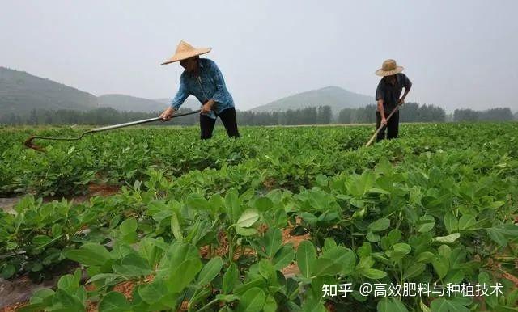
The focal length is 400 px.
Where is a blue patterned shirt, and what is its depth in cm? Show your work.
Pixel: (205, 88)
Opposite edges: (180, 80), (231, 96)
Size in pixels = sqrt((231 - 180)^2 + (96 - 80)^2) = 53 px
Real size ≈ 44.1 cm
Depth = focal length * real size / size in pixels = 400 * 44.1 / 53 = 332.8 cm
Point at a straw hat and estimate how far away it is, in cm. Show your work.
Pixel: (186, 52)
Opposite edges: (161, 64), (211, 48)
Size in pixels = sqrt((211 - 161)^2 + (64 - 48)^2) = 52 px
Real size ≈ 41.1 cm
Depth = focal length * real size / size in pixels = 400 * 41.1 / 52 = 316.2 cm
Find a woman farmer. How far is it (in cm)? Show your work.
Pixel: (203, 90)
Opposite edges: (180, 41), (231, 137)
Size in pixels = sqrt((231 - 180)^2 + (137 - 41)^2) = 109 px
Real size ≈ 87.8 cm
Depth = focal length * real size / size in pixels = 400 * 87.8 / 109 = 322.2 cm
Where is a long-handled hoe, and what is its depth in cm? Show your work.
Pixel: (96, 129)
Opposite edges: (23, 144), (198, 110)
Size in pixels = sqrt((198 - 23)^2 + (144 - 110)^2) = 178 px
Real size ≈ 123.3 cm
Depth = focal length * real size / size in pixels = 400 * 123.3 / 178 = 277.1 cm
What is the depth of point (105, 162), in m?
2.521
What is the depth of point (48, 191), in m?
2.332
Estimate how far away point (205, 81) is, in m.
3.258
